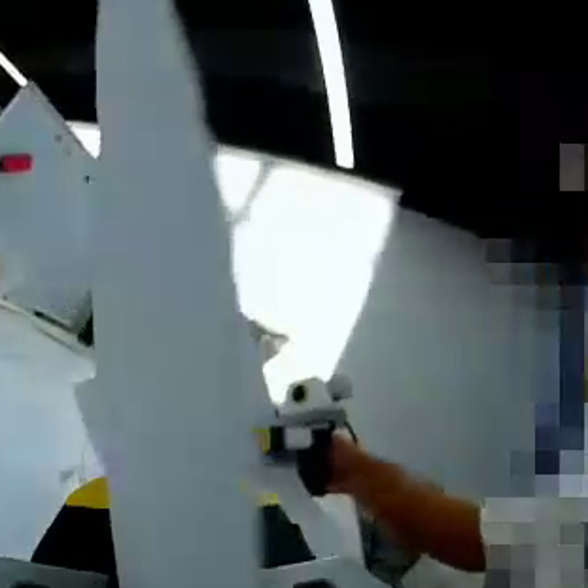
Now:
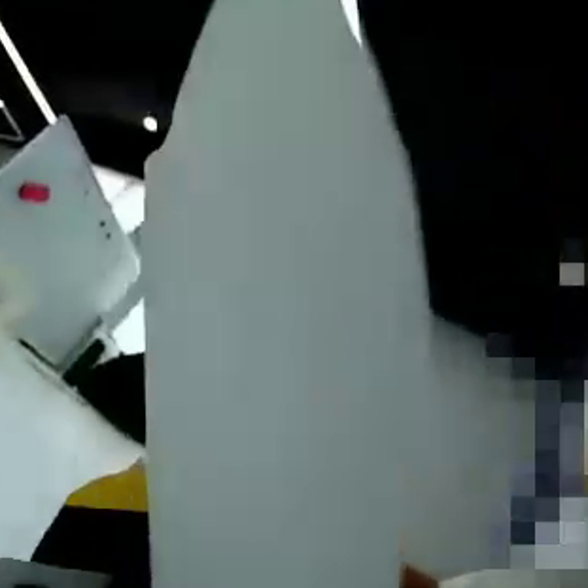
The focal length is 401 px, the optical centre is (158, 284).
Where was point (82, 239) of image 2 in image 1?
[69, 197]
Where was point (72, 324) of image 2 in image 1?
[76, 282]
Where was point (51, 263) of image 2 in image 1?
[46, 229]
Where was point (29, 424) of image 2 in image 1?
[36, 394]
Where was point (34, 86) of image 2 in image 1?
[3, 58]
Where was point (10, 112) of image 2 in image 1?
out of view
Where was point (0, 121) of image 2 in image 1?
out of view
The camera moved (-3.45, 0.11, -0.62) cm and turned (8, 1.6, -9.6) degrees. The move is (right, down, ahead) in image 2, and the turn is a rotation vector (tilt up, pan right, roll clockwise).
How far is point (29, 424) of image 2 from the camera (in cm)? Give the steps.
In image 1: (36, 394)
Lens distortion: too large to triangulate
Depth ≈ 45.8 cm
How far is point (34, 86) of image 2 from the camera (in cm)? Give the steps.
In image 1: (3, 58)
Lens distortion: too large to triangulate
Depth ≈ 384.6 cm
